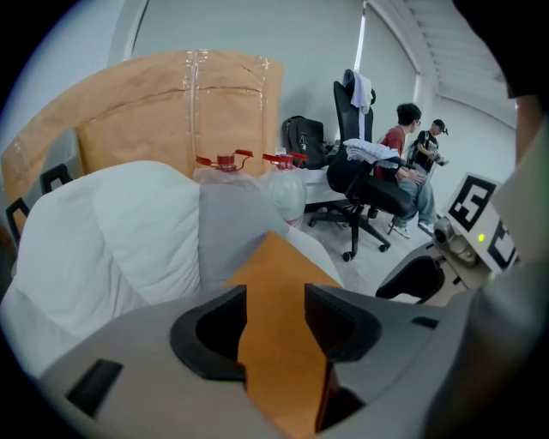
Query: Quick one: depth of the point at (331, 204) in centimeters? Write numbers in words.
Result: one hundred eleven centimetres
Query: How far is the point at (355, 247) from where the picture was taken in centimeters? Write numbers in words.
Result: seventy-one centimetres
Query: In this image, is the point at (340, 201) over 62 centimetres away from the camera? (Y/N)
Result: Y
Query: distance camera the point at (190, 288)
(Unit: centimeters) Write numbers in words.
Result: twenty-five centimetres
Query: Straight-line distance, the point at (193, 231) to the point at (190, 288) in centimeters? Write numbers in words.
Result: thirteen centimetres
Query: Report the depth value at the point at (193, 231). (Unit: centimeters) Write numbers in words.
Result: twenty-six centimetres
